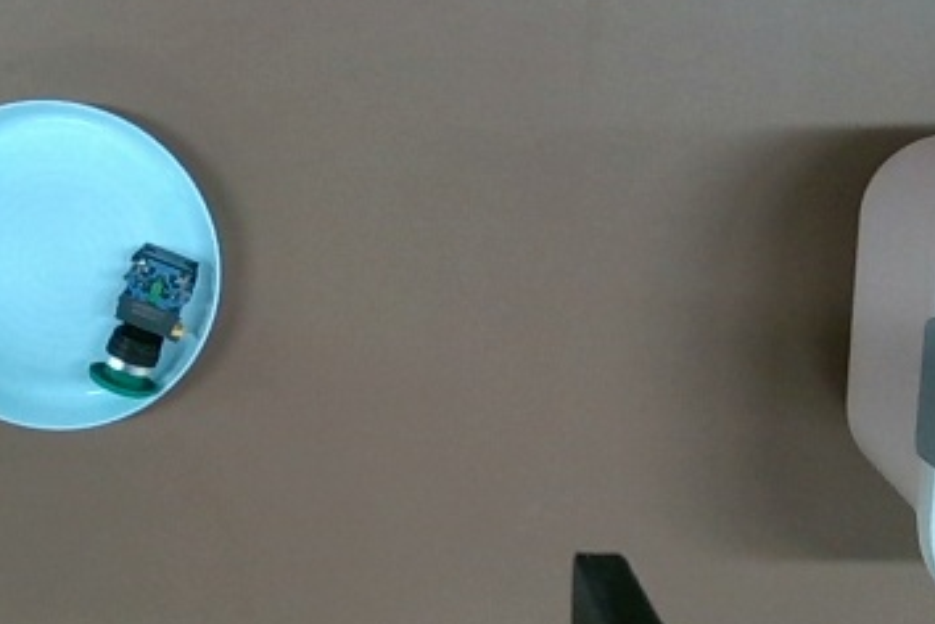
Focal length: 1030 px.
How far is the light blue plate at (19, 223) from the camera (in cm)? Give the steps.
Physical size ≈ 18.2 cm
Edge pixels: (52, 101), (52, 427)
Size in pixels = 427 - 101 = 326 px
Depth = focal length × physical size / size in pixels = 1030 × 18.2 / 326 = 57.5 cm
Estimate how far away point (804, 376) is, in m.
0.577
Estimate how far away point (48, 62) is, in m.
0.556
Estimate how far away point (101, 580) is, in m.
0.603
